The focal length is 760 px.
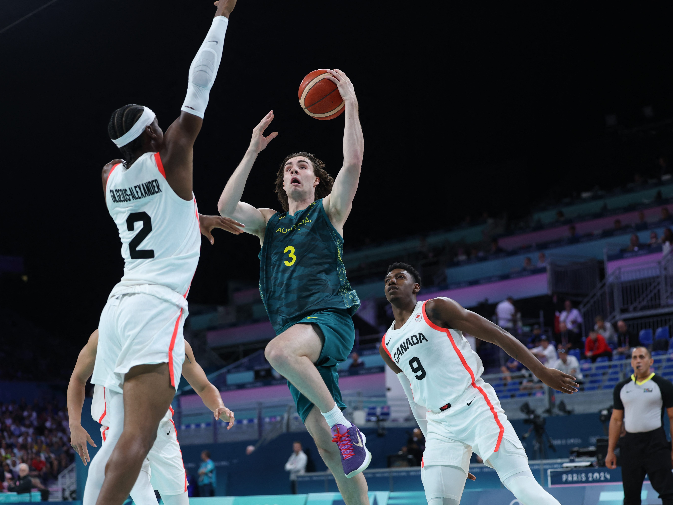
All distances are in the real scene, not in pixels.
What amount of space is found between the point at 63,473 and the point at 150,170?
60.2 feet

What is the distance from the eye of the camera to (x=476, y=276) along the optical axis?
24.9m

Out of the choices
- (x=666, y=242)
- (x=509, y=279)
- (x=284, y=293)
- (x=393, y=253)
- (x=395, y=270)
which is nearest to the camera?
(x=284, y=293)

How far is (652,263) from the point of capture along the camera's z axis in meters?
19.8

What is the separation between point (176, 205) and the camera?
3822 millimetres

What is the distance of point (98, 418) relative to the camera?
5.62 m

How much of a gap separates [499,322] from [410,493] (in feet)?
38.2

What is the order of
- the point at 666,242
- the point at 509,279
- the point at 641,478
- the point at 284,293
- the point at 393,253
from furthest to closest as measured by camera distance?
the point at 393,253
the point at 509,279
the point at 666,242
the point at 641,478
the point at 284,293

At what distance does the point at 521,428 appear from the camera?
15.4 metres

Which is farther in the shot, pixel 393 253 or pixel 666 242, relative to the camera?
pixel 393 253

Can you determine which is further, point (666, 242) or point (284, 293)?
point (666, 242)

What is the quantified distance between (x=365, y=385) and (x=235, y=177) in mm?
16793

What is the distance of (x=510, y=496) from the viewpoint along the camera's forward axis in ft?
28.6

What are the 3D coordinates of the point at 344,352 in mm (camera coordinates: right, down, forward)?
(57, 678, 5145)

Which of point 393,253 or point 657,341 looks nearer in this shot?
point 657,341

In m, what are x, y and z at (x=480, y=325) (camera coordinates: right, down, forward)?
(1.03, 0.52, 5.46)

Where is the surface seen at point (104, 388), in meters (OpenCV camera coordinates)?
(-1.65, 0.97, 5.40)

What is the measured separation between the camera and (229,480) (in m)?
18.6

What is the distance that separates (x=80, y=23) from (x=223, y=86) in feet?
12.6

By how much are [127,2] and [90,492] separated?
15.5 m

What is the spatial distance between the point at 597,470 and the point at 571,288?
480 inches

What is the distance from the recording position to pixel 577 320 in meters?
19.1

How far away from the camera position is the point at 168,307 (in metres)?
3.72
